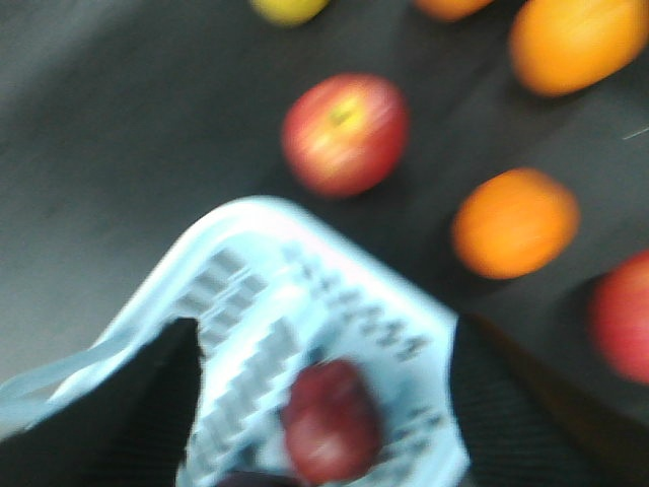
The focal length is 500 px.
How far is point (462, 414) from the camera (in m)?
0.11
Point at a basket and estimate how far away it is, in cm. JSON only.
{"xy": [255, 217], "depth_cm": 31.3}
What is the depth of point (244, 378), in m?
0.40
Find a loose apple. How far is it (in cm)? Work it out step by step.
Position in the image: (345, 133)
Opposite edges: (319, 83), (376, 184)
Apparent span = sqrt((376 - 319)^2 + (184 - 83)^2) = 116 px
Real span ≈ 9.4 cm
Distance = focal length * real span / apparent span = 500 * 9.4 / 116 = 40.5 cm
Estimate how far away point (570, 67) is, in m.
0.41
